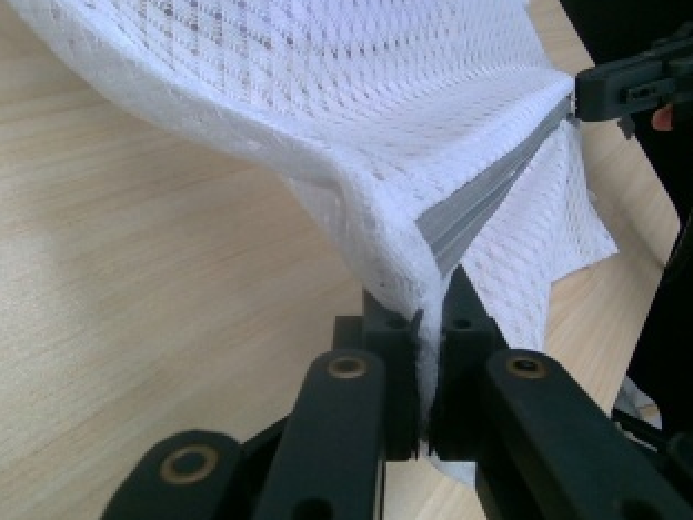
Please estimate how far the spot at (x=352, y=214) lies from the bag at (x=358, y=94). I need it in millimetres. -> 119 millimeters.
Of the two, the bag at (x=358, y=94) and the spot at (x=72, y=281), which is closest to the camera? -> The spot at (x=72, y=281).
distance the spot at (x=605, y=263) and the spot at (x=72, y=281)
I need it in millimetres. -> 336 millimeters.
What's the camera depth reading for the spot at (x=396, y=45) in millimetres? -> 220 millimeters.
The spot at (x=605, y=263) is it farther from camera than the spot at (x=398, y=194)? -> Yes.
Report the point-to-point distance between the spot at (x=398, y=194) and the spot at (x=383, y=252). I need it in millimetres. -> 22 millimeters.
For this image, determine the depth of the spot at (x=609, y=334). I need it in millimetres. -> 306 millimeters.
